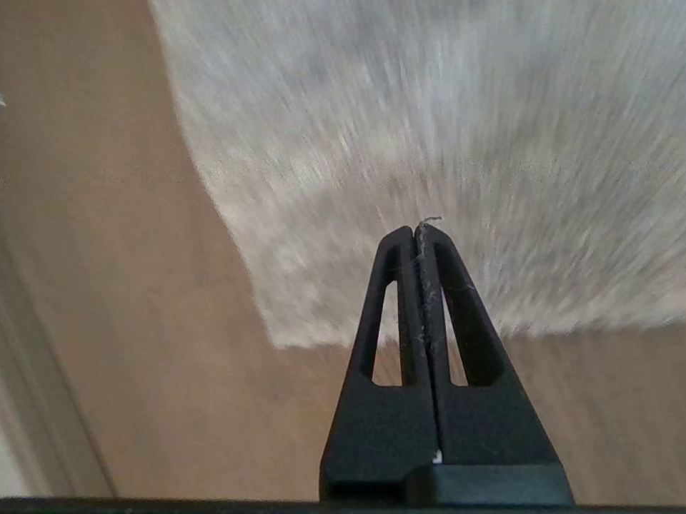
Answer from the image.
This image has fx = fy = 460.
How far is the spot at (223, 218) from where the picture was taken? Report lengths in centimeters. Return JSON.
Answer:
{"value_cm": 30.0}
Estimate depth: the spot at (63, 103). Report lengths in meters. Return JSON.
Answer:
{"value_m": 0.398}
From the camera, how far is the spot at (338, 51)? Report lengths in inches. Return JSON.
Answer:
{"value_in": 8.1}
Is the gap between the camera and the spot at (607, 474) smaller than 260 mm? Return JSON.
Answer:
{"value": true}
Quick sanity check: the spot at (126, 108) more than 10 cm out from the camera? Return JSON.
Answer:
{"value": true}
